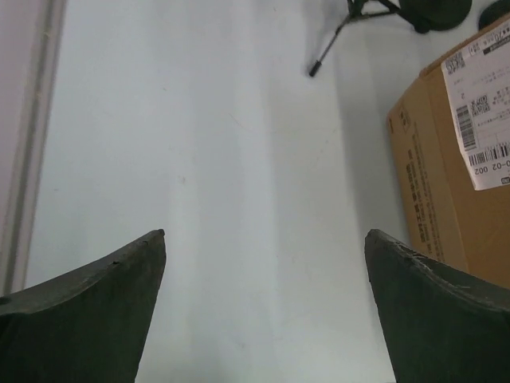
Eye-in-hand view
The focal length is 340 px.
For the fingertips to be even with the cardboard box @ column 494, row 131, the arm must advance 135 millimeters.
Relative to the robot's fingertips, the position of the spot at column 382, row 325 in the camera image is lower.
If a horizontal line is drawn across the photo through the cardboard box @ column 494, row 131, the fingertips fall below it.
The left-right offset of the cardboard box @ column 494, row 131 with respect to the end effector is 187 millimeters right.
